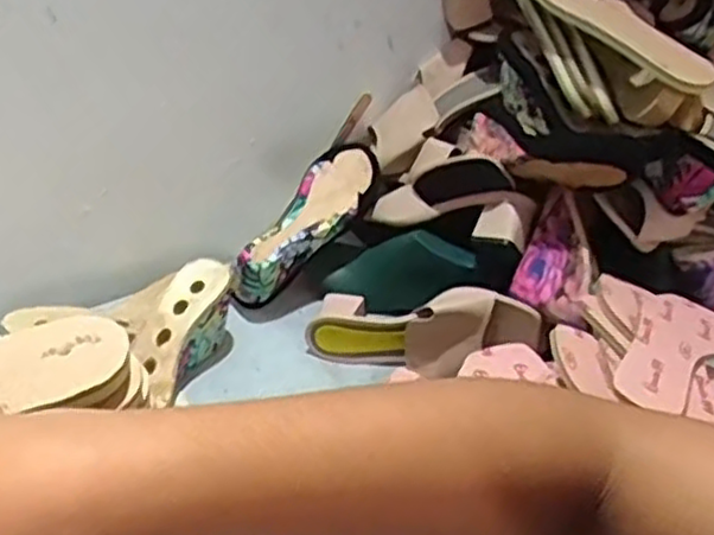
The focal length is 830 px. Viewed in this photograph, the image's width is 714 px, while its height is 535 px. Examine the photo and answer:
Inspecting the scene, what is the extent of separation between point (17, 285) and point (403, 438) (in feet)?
2.428

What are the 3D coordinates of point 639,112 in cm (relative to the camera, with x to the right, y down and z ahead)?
(28.6, -15.7, 84.8)

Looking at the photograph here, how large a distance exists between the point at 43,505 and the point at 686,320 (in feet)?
2.249

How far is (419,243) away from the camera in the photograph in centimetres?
92.0

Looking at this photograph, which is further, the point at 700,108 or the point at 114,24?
the point at 700,108

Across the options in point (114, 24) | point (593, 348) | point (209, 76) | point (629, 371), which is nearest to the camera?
point (629, 371)

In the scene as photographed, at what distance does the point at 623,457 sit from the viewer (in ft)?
0.960

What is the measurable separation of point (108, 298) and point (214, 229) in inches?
5.93

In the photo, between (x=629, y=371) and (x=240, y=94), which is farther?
(x=240, y=94)

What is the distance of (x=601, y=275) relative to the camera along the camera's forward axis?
0.822m

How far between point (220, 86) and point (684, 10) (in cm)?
55.2

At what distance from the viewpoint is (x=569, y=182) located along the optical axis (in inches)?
32.88

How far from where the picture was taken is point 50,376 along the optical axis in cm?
34.3

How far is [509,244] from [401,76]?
1.005ft

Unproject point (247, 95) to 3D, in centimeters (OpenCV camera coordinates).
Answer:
(-12.6, -19.7, 95.5)

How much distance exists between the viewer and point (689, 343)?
0.735 m

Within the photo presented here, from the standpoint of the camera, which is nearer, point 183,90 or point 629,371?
point 629,371

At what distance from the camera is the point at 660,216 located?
86.8cm

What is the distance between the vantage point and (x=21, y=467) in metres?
0.217

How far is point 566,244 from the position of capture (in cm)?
84.1

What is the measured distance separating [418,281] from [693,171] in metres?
0.303

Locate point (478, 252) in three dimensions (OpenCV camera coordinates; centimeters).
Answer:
(13.2, -1.7, 90.2)

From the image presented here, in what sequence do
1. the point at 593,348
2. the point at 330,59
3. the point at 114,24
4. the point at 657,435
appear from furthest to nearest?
the point at 330,59 > the point at 114,24 > the point at 593,348 > the point at 657,435
